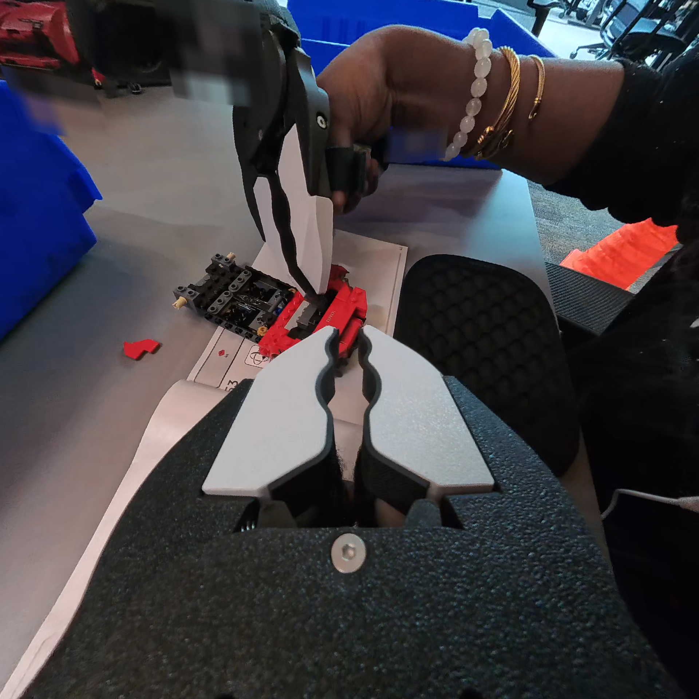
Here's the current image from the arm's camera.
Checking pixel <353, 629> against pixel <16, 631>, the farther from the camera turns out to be pixel <16, 631>.
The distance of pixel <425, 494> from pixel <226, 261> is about 21.7 centimetres.
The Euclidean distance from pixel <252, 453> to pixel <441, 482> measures 4.5 centimetres.
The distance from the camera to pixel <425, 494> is 6.4 centimetres.
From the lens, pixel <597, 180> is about 25.2 centimetres away.
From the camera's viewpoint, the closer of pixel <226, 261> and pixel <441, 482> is pixel <441, 482>.
